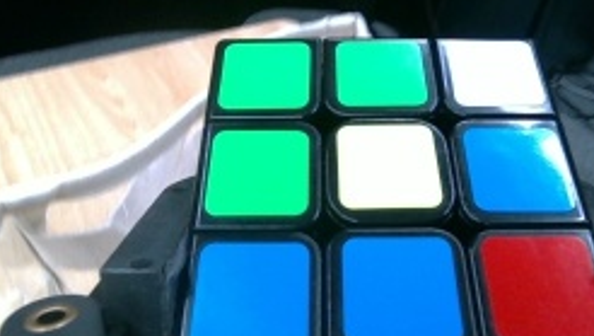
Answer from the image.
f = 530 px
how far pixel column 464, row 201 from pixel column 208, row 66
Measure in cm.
Looks like 52.6 cm.
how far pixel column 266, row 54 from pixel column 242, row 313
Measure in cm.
Looks like 4.7 cm.
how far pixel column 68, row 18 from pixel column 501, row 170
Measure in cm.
Looks like 128.0 cm.
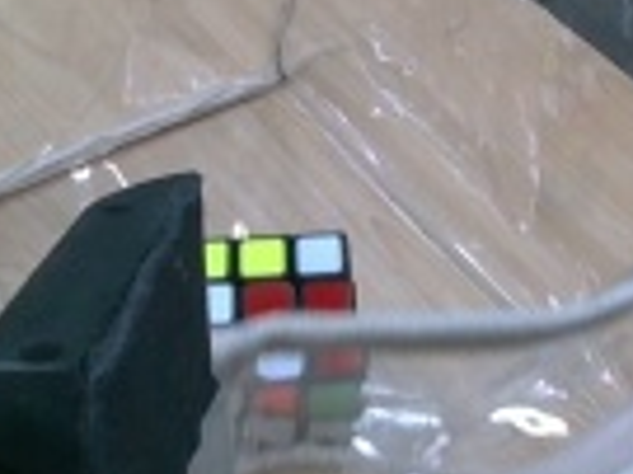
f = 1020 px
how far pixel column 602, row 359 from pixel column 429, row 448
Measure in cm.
Looks like 8.3 cm.
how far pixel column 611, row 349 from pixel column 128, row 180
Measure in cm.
Looks like 20.7 cm.
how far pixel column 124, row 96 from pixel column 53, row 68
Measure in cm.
Looks like 3.6 cm.
